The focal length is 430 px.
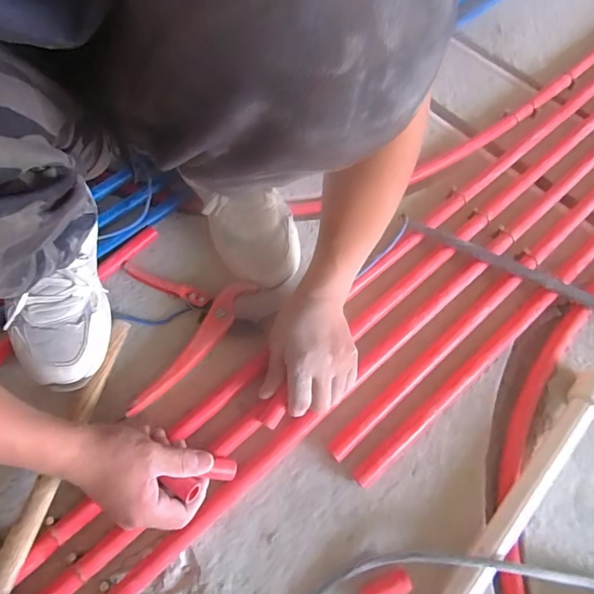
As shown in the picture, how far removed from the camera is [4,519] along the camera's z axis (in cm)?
45.0

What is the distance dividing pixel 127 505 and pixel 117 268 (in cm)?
29.5

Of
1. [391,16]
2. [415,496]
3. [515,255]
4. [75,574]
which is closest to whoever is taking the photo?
[391,16]

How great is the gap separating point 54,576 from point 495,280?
1.988 ft

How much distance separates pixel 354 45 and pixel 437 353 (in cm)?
47.8

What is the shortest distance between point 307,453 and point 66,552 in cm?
27.0

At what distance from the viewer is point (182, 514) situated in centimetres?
42.3

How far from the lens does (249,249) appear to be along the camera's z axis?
21.14 inches

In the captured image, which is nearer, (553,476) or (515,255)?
(553,476)

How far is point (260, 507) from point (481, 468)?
255 millimetres

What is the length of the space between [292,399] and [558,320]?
0.386 metres

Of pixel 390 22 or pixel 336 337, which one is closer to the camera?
pixel 390 22

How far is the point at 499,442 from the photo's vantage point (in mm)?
546

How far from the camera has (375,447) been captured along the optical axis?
0.516 m

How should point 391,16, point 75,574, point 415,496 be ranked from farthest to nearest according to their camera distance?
point 415,496 > point 75,574 > point 391,16

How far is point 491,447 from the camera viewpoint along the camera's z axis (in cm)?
54.3

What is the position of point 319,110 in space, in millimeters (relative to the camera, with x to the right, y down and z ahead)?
(8, -72, 163)

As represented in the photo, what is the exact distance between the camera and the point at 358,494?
506 mm

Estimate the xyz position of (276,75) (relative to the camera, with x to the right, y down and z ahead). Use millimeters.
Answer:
(-8, -80, 150)

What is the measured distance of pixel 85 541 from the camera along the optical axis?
1.488 ft

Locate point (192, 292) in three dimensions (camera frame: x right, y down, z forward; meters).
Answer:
(-0.137, -0.007, 0.549)

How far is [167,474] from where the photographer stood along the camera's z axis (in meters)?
0.414
